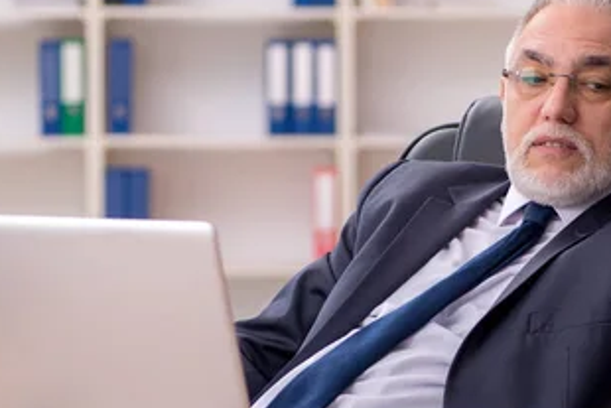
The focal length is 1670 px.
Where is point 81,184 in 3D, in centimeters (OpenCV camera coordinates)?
(-74, -7, 559)

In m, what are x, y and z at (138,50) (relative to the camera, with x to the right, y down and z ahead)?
(-0.55, -0.51, 5.53)

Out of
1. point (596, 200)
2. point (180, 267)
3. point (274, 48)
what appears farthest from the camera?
point (274, 48)

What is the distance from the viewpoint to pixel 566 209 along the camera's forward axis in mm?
2358

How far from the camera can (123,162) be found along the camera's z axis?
18.3ft

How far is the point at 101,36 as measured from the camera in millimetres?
5254

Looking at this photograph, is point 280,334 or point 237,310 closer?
point 280,334

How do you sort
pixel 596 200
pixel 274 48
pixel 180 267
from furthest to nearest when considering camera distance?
pixel 274 48
pixel 596 200
pixel 180 267

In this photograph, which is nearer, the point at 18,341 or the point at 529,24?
the point at 18,341

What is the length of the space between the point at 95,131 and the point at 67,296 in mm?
3680

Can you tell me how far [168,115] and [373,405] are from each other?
3.48 metres

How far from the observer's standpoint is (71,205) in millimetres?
5569

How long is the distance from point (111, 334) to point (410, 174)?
1.02 meters

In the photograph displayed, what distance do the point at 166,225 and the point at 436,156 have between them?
124 centimetres

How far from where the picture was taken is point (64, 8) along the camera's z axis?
5.26m

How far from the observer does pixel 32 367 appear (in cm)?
167

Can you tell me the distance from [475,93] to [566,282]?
135 inches

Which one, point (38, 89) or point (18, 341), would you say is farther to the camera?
point (38, 89)

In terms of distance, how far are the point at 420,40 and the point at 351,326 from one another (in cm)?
327

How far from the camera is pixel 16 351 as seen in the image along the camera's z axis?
5.52ft

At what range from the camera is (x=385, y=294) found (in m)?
2.33

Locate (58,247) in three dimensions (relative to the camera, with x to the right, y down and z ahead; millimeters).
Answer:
(-236, 41, 1611)

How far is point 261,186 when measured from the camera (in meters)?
5.54
